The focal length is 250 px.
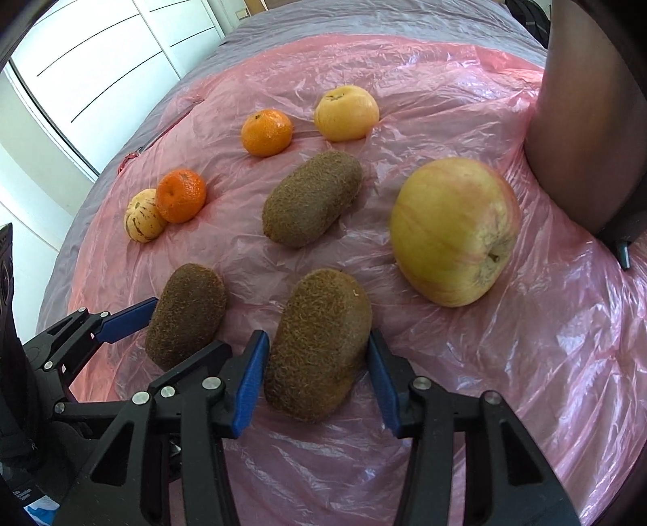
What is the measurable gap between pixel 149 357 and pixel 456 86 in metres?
0.331

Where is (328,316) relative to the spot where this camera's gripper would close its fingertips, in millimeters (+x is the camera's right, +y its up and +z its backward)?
(4, 18, 27)

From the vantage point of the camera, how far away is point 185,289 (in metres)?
0.126

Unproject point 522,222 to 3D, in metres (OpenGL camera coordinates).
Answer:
(0.124, 0.029, -0.109)

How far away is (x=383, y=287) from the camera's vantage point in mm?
123

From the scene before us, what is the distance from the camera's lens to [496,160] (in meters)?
0.128

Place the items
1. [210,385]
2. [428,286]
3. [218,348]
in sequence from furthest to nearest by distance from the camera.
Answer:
[218,348] > [428,286] > [210,385]

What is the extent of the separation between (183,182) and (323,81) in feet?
0.578

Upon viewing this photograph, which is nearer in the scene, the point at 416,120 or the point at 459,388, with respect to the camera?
the point at 459,388

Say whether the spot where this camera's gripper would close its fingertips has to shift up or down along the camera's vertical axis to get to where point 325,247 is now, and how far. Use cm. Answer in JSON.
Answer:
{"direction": "up", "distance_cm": 5.0}

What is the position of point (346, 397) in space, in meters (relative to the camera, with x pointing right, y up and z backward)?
(0.014, -0.058, -0.103)

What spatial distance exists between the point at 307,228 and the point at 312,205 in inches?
0.49

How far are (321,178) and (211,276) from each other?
0.084m

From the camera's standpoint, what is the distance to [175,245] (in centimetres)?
17.8

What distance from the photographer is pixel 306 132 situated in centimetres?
19.3

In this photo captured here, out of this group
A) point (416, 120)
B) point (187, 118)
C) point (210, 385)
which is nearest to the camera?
point (210, 385)

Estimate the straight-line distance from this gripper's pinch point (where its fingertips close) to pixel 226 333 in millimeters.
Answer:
55

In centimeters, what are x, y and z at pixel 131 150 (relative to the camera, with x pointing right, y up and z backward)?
(-39.3, 25.6, -37.7)

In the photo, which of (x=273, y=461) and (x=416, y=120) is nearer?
(x=273, y=461)

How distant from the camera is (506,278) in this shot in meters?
0.101

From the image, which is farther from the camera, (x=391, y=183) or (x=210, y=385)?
(x=391, y=183)

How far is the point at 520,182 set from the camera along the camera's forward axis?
0.121 metres

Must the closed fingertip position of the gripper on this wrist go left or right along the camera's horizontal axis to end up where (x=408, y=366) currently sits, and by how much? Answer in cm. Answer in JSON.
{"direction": "right", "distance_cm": 3.4}

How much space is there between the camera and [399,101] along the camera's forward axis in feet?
0.543

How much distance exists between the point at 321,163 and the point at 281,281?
2.84 inches

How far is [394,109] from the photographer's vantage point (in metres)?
0.163

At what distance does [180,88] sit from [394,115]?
700 millimetres
